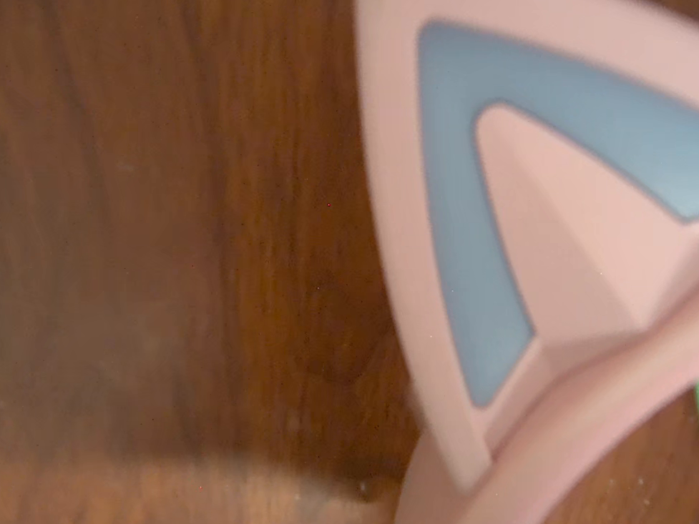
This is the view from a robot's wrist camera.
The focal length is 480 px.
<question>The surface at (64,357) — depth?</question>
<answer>Looks like 3.4 in.</answer>
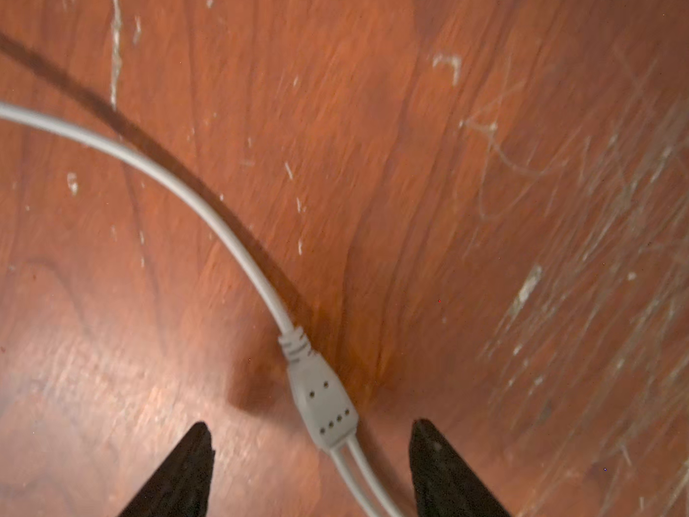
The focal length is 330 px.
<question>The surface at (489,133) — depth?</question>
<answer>Looks like 4.0 in.</answer>
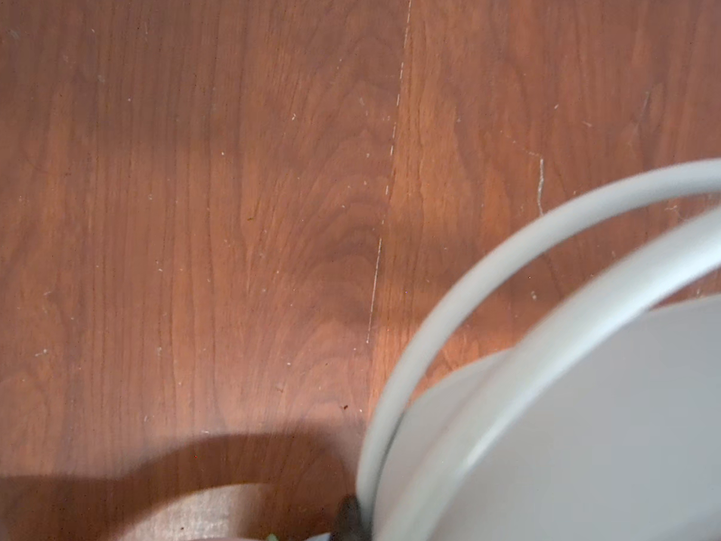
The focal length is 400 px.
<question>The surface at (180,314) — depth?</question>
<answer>Looks like 7.4 in.</answer>
